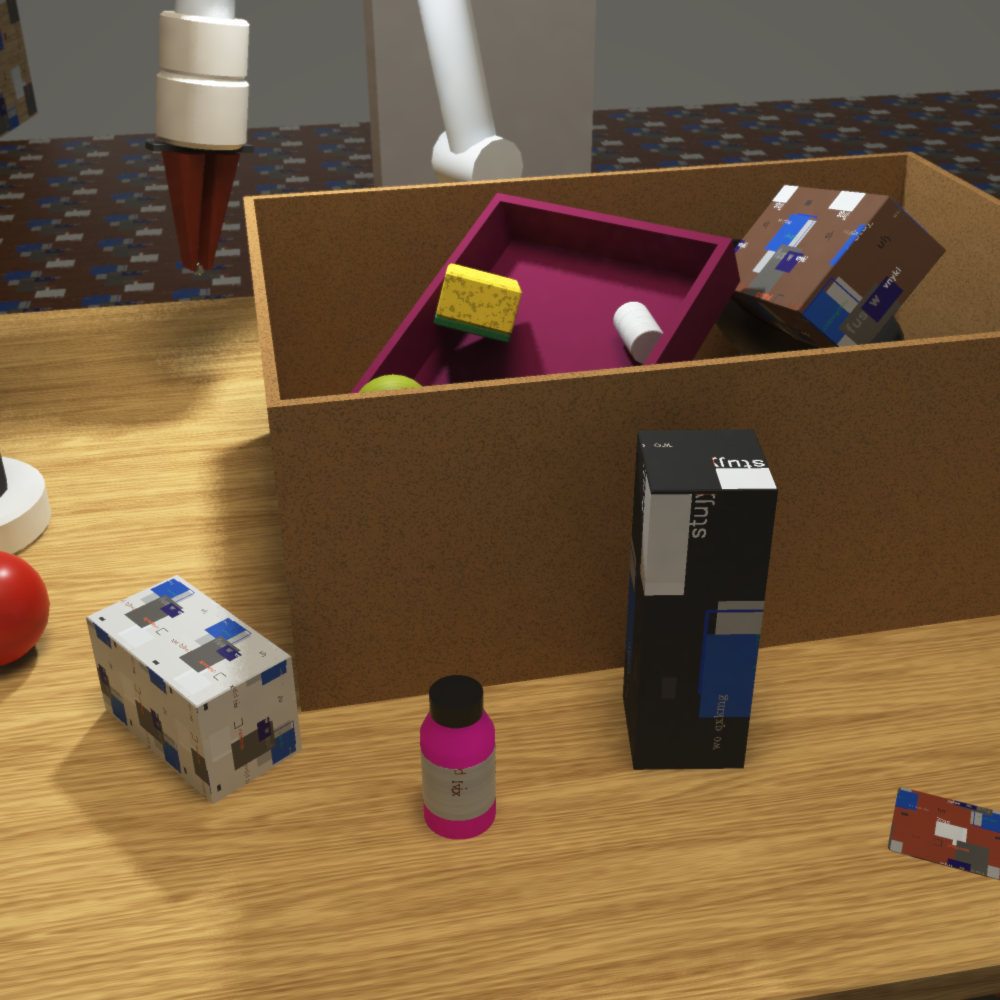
Q1. How far from the camera would you say the box at (831, 264) is? Answer in inches. Digits only.
A1. 33.5

Q2. Is the spot at pixel (28, 478) nearer to the point the photo was taken from than the bottle at (458, 760)? True or false?
A2. False

Q3. If I'm looking through this camera, how far away is the spot at pixel (999, 821)? Answer in inches. Digits only.
A3. 28.5

Q4. Tell me which of the spot at pixel (66, 366) and the spot at pixel (783, 611) is more distant from the lens.
A4. spot at pixel (66, 366)

Q5. Can you estimate how far the box at (831, 264) is from the spot at pixel (812, 975)? Answer in inches. Digits only.
A5. 18.1

Q6. Tell me by how much the spot at pixel (605, 609) is farther from the camera than the spot at pixel (812, 975). Answer in inches. Digits only.
A6. 7.4

Q7. At what distance from the camera does the spot at pixel (414, 408) appear? Answer in inches. Digits only.
A7. 28.3

